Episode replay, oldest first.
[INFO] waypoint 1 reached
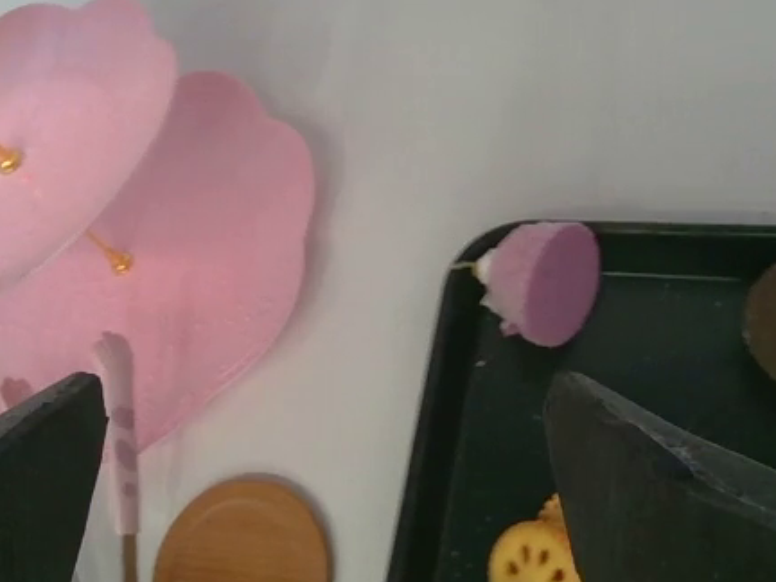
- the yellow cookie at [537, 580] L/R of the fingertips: right
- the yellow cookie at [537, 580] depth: 0.300 metres
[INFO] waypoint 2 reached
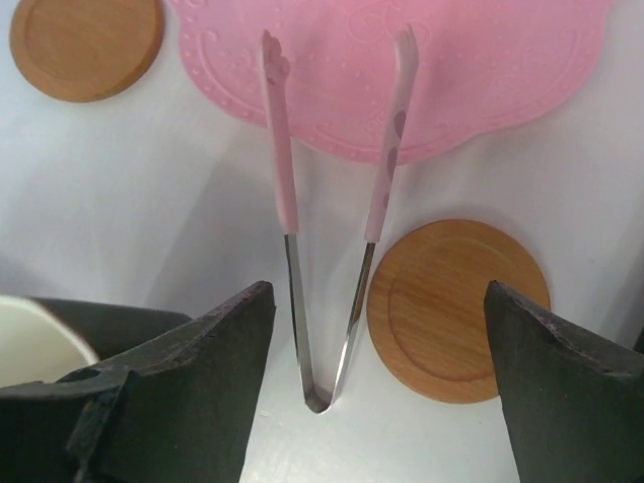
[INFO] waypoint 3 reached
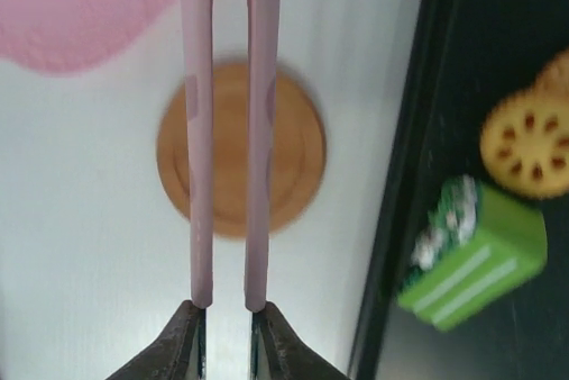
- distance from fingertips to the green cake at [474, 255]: 0.116 metres
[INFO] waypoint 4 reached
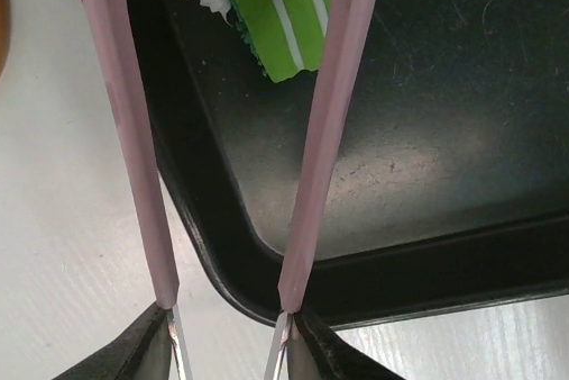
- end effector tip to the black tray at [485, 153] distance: 0.101 metres
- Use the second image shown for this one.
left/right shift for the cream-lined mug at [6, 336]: 0.118 metres left
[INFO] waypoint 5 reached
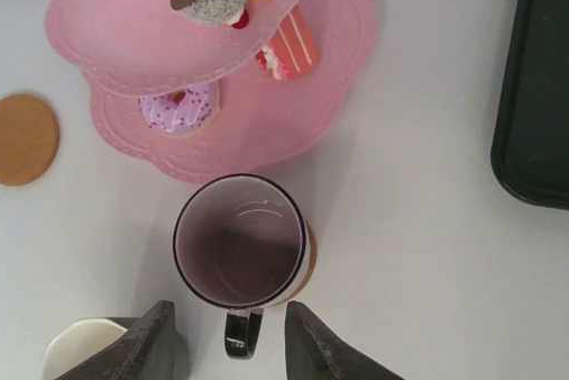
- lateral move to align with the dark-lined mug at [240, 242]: 0.006 metres right
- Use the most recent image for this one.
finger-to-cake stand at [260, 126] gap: 0.290 metres
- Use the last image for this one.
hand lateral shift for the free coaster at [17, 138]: 0.208 metres left
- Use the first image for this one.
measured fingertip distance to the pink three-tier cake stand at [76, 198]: 0.237 metres
